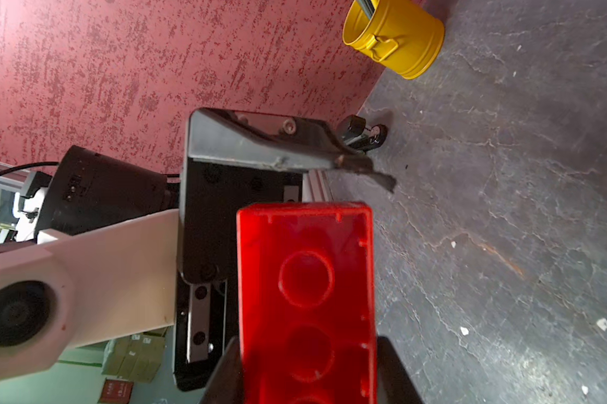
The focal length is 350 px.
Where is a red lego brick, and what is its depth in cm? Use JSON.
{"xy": [306, 249], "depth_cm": 7.9}
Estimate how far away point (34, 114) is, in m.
0.651
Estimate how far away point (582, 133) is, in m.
0.294
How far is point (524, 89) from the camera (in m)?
0.357
